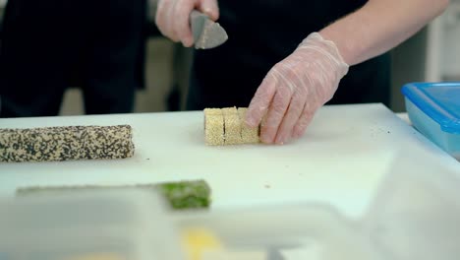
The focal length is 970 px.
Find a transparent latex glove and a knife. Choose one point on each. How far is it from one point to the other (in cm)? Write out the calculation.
Transparent latex glove: at (296, 90), depth ≈ 119.1 cm
Knife: at (206, 32), depth ≈ 123.1 cm
Gap in the image plane ≈ 13.4 cm
Depth gap = 123.1 − 119.1 = 4.0 cm
Distance = √(gap in the image plane² + depth gap²) = √(13.4² + 4.0²) = 14.0 cm
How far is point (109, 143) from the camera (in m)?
1.161
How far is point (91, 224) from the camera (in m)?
1.009
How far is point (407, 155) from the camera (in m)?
1.187
